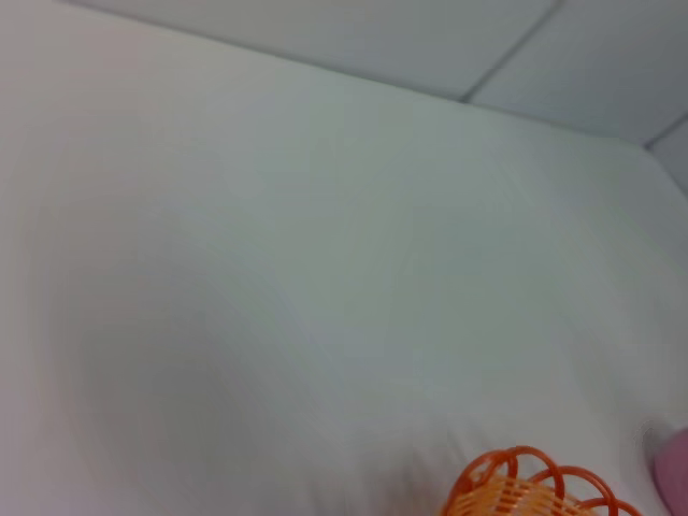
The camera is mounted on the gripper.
camera range to pixel 334,412	27.8 cm
pixel 334,412 / pixel 549,433 distance	14.3 cm
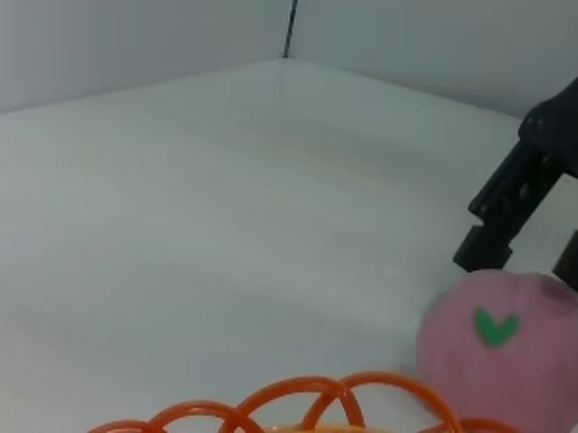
camera range to pixel 509,348	38.0 cm
pixel 385,345 / pixel 258,350 distance	5.2 cm
